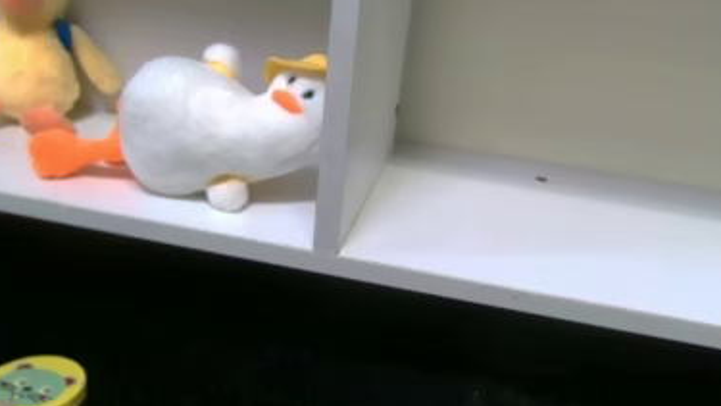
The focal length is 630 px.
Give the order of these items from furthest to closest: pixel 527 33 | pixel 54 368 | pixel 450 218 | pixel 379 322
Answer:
pixel 527 33
pixel 379 322
pixel 450 218
pixel 54 368

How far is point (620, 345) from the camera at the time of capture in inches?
16.22

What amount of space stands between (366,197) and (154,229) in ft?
0.395

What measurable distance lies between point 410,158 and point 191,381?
21.9 cm

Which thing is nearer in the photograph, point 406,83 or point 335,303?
point 335,303

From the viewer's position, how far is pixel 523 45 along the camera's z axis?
455mm

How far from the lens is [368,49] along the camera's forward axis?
306mm

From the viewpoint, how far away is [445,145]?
49.7 cm

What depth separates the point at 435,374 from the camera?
0.371 meters

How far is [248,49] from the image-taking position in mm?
481

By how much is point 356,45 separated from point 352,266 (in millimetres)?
108

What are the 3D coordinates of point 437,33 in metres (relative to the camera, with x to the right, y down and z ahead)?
(0.056, -0.122, 0.463)

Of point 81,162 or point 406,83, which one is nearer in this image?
point 81,162

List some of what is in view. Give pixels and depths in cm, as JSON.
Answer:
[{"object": "shelf", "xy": [631, 258], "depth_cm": 34.9}]

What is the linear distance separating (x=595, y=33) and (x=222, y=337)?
1.068 feet

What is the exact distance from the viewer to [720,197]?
454 mm

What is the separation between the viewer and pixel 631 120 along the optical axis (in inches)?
18.17

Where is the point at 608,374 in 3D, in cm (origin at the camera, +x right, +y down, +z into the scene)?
(15.6, 10.7, 38.4)
